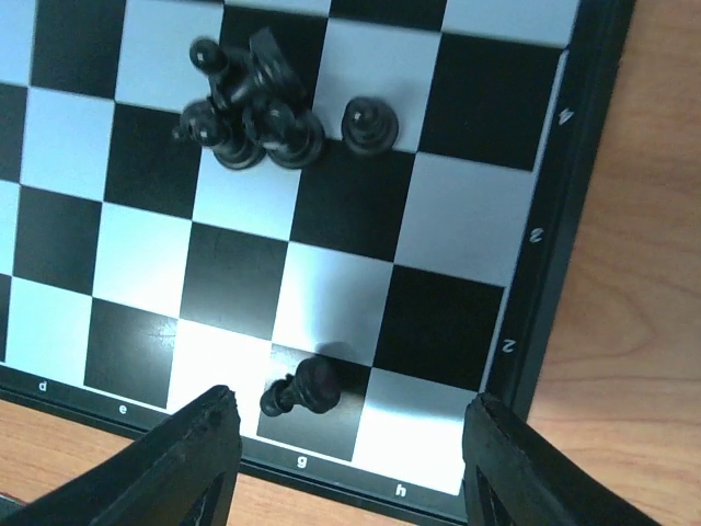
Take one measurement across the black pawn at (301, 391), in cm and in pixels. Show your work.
Physical size ≈ 2.5 cm
Endpoints: (263, 411), (336, 375)
Size in pixels = √((336 - 263)² + (411 - 375)²) = 81 px
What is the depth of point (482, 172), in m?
0.116
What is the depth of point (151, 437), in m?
0.066
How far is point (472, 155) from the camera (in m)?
0.116
